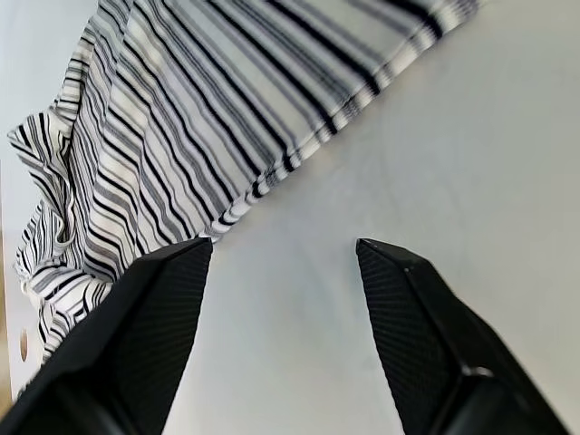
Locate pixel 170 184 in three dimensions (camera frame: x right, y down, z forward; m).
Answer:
(-0.072, -0.028, 0.161)

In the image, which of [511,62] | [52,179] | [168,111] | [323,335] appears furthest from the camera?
[52,179]

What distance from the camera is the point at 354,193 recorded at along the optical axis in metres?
0.11

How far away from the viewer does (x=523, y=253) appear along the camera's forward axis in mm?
80

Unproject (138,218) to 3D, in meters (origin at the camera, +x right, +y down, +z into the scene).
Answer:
(-0.101, -0.009, 0.178)

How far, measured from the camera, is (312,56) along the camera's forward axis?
0.11m

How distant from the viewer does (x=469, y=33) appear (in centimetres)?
8.4

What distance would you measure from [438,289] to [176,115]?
0.556 feet

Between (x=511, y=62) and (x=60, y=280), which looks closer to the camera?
(x=511, y=62)

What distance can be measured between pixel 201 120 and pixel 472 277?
147mm

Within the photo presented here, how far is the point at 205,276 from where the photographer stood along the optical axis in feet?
0.32

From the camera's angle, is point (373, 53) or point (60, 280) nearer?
point (373, 53)

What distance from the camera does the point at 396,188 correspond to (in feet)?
0.32

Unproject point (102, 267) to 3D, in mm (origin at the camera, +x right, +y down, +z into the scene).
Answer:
(-159, 29, 229)

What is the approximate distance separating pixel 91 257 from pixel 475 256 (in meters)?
0.27

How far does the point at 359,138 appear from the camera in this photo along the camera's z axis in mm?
105

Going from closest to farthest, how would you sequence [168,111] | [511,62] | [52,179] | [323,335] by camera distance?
[511,62], [323,335], [168,111], [52,179]

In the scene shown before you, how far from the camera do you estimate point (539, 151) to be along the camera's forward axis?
79 millimetres

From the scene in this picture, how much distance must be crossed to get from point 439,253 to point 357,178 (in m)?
0.04

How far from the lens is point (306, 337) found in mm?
118

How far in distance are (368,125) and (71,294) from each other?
0.25m

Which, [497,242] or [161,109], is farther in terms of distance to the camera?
[161,109]
